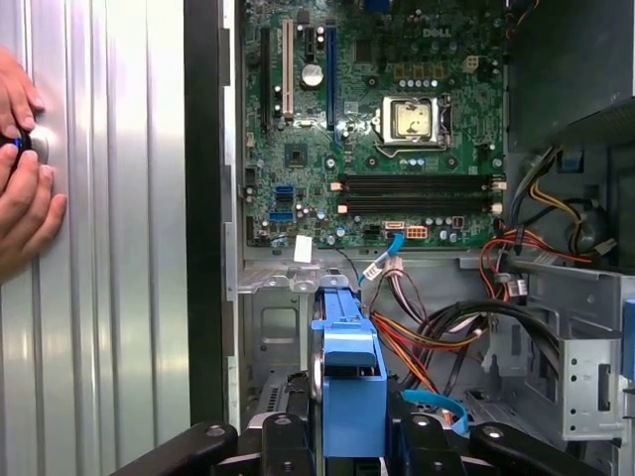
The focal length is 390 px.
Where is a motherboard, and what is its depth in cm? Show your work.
Pixel: (373, 96)
Edge pixels: (245, 124), (502, 124)
Apparent size = 502 - 245 = 257 px
Actual size ~ 24.3 cm
Distance = focal length * actual size / apparent size = 390 * 24.3 / 257 = 36.9 cm
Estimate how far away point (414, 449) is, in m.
0.09
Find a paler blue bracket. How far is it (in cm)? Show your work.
Pixel: (353, 397)
Edge pixels: (323, 375), (385, 369)
Apparent size = sqrt((385 - 323)**2 + (375 - 369)**2) = 62 px
Actual size ~ 2.0 cm
Distance = focal length * actual size / apparent size = 390 * 2.0 / 62 = 12.6 cm
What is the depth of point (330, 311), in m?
0.18
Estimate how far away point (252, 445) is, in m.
0.10
